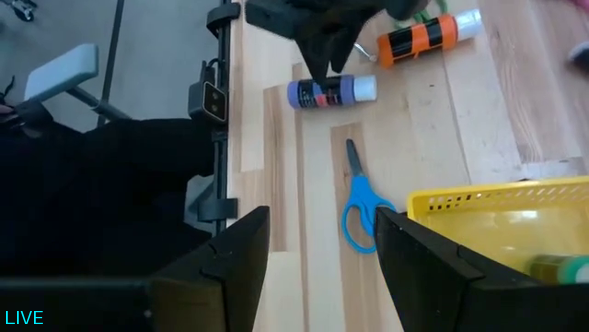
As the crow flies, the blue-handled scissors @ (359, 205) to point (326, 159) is sixty-seven millimetres.
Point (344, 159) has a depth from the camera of three hundred thirty-nine millimetres.
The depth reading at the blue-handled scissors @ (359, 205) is three hundred ten millimetres.
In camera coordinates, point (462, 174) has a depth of two hundred ninety millimetres.
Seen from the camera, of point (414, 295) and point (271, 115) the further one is point (271, 115).
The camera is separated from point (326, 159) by three hundred forty-seven millimetres.
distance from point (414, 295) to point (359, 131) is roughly two hundred seventy-seven millimetres
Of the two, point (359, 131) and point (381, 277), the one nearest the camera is point (381, 277).
